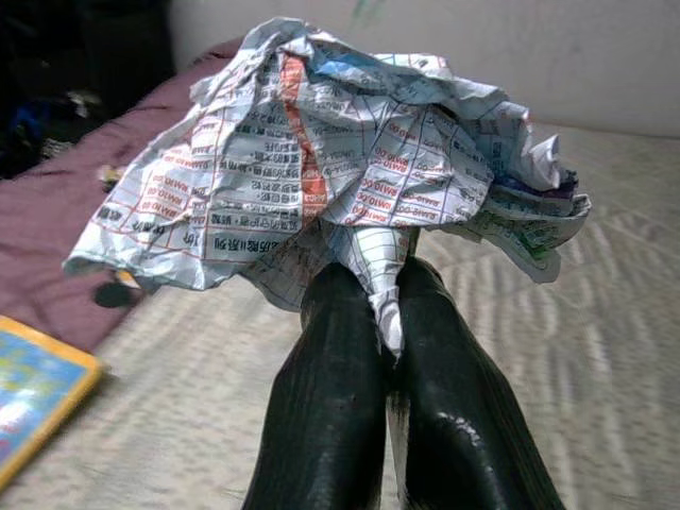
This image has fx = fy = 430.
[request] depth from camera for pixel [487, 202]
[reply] 10.7 cm
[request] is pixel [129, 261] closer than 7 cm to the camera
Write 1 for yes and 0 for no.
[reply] 0
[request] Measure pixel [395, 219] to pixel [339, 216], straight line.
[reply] 1.2 cm
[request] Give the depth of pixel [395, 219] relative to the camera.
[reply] 9.1 cm
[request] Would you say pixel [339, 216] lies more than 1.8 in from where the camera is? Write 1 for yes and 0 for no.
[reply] 1
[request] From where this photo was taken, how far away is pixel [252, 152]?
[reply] 9.5 cm
